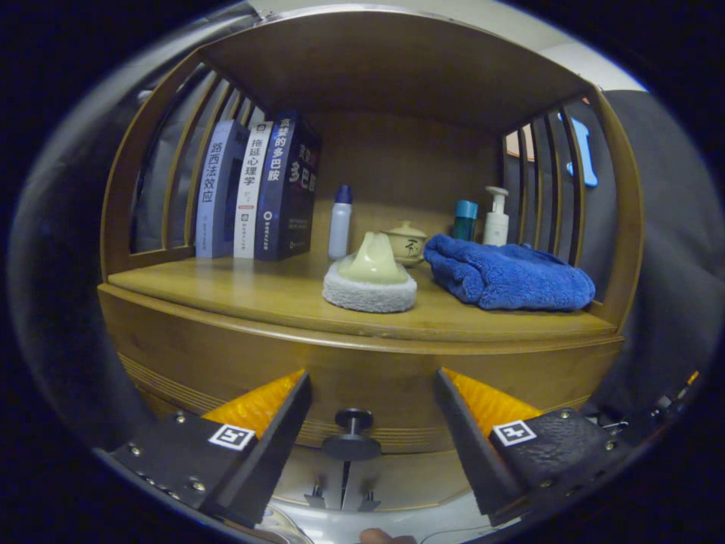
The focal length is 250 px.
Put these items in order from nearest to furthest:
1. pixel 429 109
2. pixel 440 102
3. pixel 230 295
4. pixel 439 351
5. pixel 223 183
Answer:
pixel 439 351 < pixel 230 295 < pixel 223 183 < pixel 440 102 < pixel 429 109

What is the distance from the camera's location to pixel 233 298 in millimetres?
164

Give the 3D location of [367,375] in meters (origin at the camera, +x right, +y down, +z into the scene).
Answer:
(0.002, 0.071, 0.136)

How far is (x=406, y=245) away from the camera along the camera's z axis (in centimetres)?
37.1

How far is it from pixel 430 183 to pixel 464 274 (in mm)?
332

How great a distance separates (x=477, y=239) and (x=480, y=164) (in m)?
0.20

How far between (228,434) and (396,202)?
482 mm

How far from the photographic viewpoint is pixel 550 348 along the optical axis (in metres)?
0.13

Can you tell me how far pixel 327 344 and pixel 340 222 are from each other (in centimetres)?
27.9

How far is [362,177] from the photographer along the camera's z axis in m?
0.46

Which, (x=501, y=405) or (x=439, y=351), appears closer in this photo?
(x=501, y=405)

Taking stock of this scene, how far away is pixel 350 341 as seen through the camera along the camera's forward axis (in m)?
0.14

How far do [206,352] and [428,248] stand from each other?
0.963ft

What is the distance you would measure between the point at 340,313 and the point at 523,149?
1.561 feet

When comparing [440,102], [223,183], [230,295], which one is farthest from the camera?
[440,102]

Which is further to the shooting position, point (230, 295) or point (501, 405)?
point (230, 295)

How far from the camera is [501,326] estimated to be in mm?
156

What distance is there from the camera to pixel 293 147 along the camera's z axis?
31.1 centimetres

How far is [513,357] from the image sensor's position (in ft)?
0.44

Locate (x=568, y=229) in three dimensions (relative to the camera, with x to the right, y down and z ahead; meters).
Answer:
(0.287, -0.074, 0.253)

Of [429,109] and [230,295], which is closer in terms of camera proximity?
[230,295]

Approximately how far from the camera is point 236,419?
0.08m

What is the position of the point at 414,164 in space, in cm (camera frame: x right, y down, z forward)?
(10.4, -25.4, 45.4)
